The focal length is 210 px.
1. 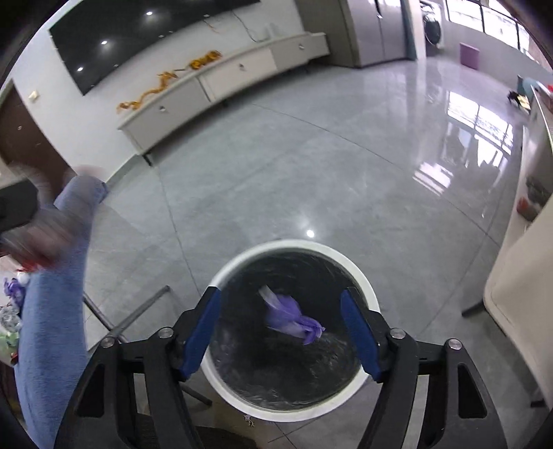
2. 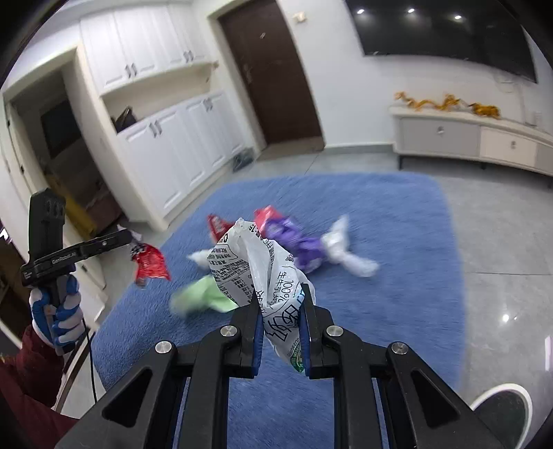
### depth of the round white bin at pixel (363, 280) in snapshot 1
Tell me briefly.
It's 0.244 meters away.

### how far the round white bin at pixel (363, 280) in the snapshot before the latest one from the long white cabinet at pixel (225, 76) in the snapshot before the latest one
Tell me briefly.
1.591 meters

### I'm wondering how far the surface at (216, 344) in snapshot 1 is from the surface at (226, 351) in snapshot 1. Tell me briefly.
Just about 0.022 meters.

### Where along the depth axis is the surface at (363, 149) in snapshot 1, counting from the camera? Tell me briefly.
It's 0.747 meters away.

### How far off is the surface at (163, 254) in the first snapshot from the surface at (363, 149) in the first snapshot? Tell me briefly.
Roughly 0.887 meters in a straight line.

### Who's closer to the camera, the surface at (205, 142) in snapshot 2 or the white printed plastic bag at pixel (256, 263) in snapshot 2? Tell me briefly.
Going with the white printed plastic bag at pixel (256, 263) in snapshot 2.

